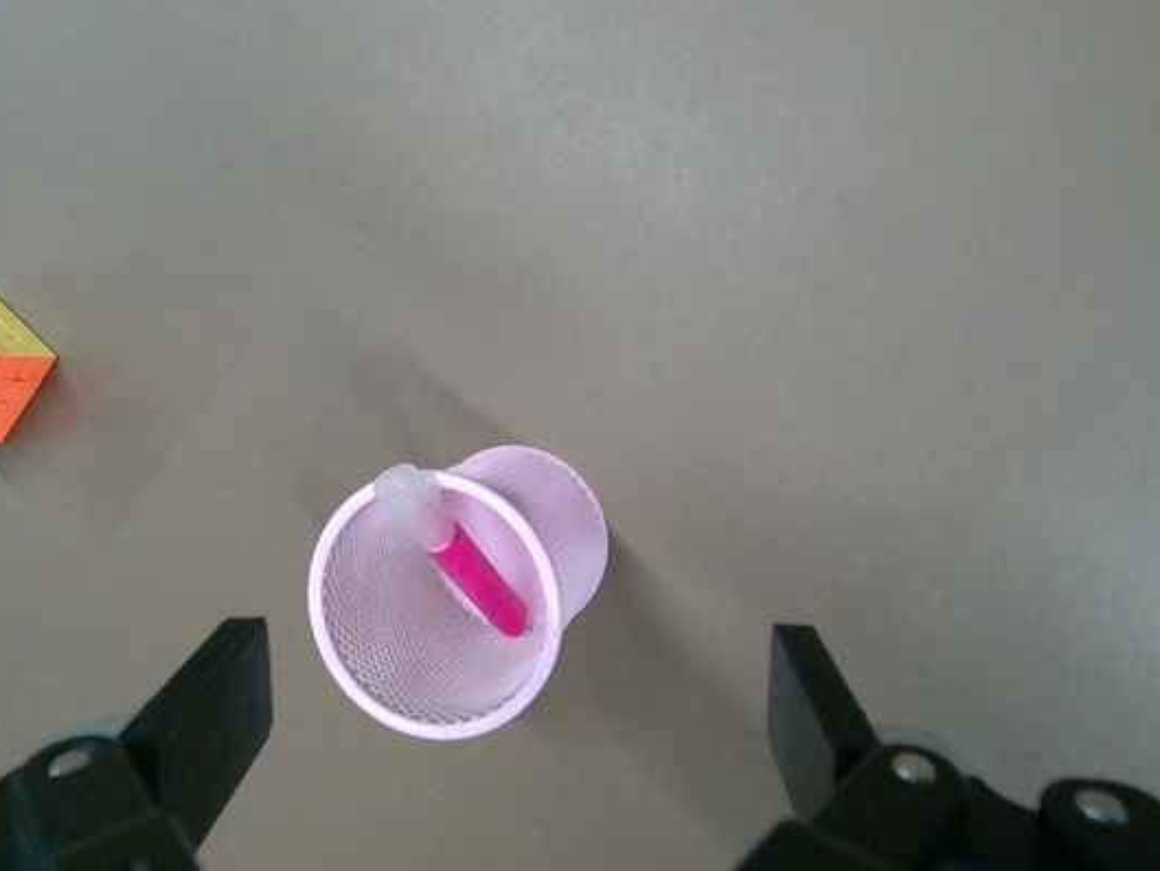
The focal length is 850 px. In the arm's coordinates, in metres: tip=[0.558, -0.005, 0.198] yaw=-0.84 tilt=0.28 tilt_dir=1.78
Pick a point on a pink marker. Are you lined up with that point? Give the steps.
Pink marker: pixel (404, 492)
Spot straight below the gripper: (668, 523)
Error right in the image ≈ -0.067 m
Error up in the image ≈ 0.025 m
Image right, in the arm's axes = (cos(yaw), sin(yaw)) = (cos(-0.84), sin(-0.84)) = (0.667, -0.745)
Image up, in the arm's axes = (-sin(yaw), cos(yaw)) = (0.745, 0.667)
Move = error right · image right + error up · image up = -0.067 · (0.667, -0.745) + 0.025 · (0.745, 0.667) = (-0.026, 0.067) m
Target = tip + move = (0.558, -0.005) + (-0.026, 0.067) = (0.532, 0.062) m
Length of the move = √((-0.026)² + 0.067²) = 0.072 m
Lined up (within 0.02 m)? 0.072 ≥ 0.02, so no
